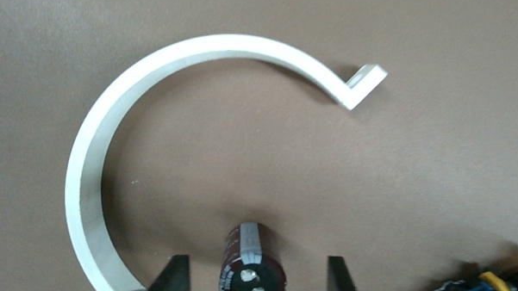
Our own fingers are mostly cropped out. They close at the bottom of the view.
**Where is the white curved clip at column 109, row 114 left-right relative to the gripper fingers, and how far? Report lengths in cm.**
6.8 cm to the left.

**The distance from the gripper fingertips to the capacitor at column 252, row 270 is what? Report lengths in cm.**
2.8 cm.

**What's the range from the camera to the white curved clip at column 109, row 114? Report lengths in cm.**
15.3 cm.

